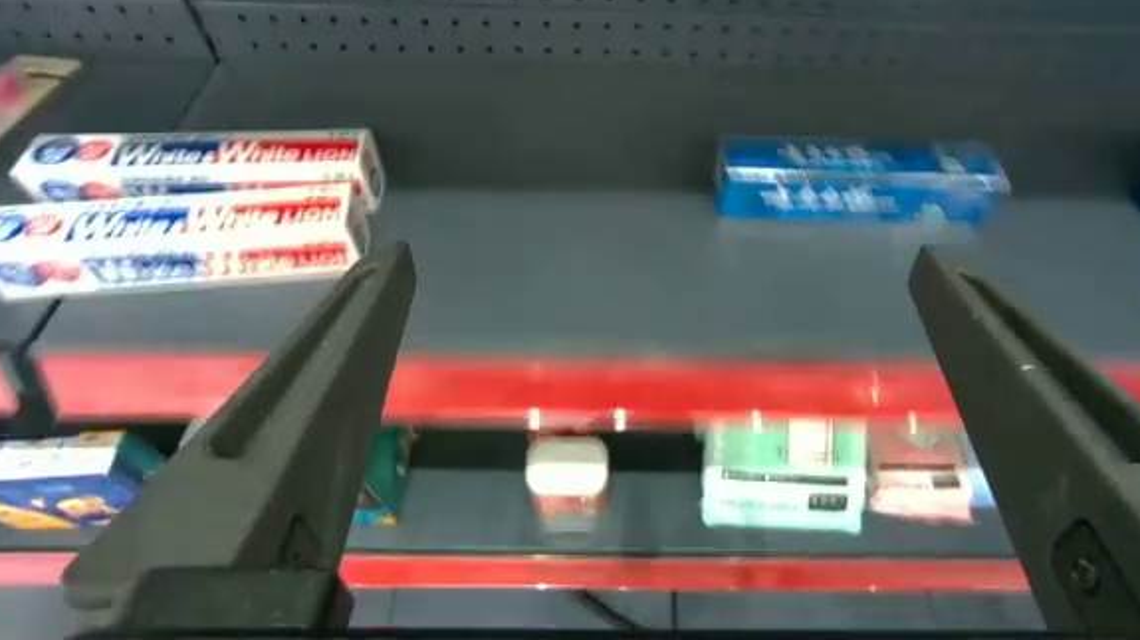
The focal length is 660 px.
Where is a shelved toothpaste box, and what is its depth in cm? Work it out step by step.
Location: (264, 234)
Edge pixels: (172, 197), (178, 284)
Apparent size = sqrt((178 - 172)^2 + (284 - 197)^2) = 87 px
True size ≈ 5.4 cm
Distance from the camera = focal length * true size / apparent size = 660 * 5.4 / 87 = 41.0 cm
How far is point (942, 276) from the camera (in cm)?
11.7
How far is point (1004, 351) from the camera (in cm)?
9.9
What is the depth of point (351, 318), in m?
0.111
